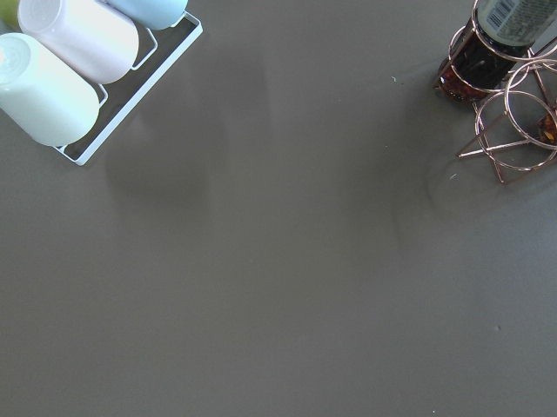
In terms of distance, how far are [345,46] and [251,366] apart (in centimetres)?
38.7

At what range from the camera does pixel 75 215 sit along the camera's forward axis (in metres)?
0.456

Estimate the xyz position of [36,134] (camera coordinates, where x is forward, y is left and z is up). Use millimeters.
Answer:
(372, 223, 71)

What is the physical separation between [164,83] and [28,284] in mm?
275

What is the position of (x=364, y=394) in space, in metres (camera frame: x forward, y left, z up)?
(0.408, -0.086, -0.186)

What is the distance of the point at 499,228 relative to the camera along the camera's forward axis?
0.443 metres

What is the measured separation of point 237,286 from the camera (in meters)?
0.434

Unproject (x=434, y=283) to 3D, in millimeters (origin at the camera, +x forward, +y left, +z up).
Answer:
(431, -166, -78)

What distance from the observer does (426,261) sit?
1.432 ft

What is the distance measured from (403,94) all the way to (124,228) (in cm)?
35.9

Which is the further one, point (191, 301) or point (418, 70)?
point (418, 70)

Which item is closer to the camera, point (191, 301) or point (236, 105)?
point (191, 301)

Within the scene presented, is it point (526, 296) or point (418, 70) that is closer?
point (526, 296)

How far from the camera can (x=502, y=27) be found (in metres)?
0.358

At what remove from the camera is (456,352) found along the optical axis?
41.5 centimetres

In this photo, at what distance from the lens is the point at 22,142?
477mm

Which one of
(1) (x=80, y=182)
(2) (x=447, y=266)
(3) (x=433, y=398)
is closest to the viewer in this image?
(3) (x=433, y=398)

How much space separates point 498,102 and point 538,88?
5.3 cm

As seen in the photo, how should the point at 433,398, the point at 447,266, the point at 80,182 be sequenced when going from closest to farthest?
the point at 433,398, the point at 447,266, the point at 80,182

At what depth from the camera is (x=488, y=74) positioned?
0.410 m

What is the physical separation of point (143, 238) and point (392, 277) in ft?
0.905

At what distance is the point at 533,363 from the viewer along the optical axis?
16.18 inches

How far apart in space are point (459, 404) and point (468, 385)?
2.1 cm
